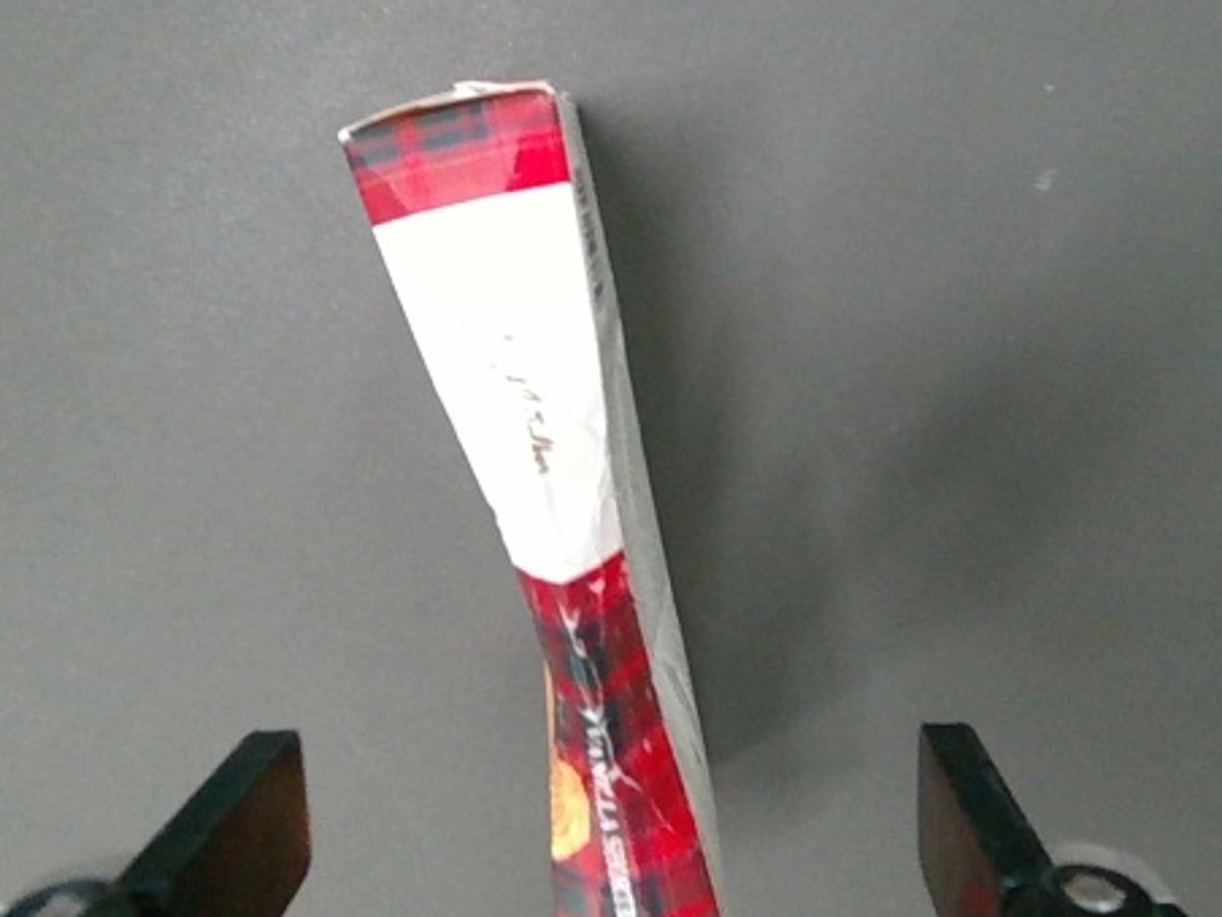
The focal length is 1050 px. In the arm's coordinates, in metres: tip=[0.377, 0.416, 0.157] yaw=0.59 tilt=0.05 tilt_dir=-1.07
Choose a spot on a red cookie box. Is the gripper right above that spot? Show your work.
Red cookie box: at (552, 547)
Going straight down, the gripper lands at: (619, 620)
Offset right in the picture ≈ -0.012 m
Offset up in the picture ≈ 0.016 m
Picture right, in the arm's axes = (cos(yaw), sin(yaw)) = (cos(0.59), sin(0.59)) = (0.831, 0.556)
Picture up, in the arm's axes = (-sin(yaw), cos(yaw)) = (-0.556, 0.831)
Move = offset right × picture right + offset up × picture up = -0.012 × (0.831, 0.556) + 0.016 × (-0.556, 0.831) = (-0.019, 0.007) m
New position = tip + move = (0.377, 0.416) + (-0.019, 0.007) = (0.358, 0.423) m
Length of the move = √((-0.019)² + 0.007²) = 0.02025 m
Lined up (within 0.02 m)? 0.02025 ≥ 0.02, so no
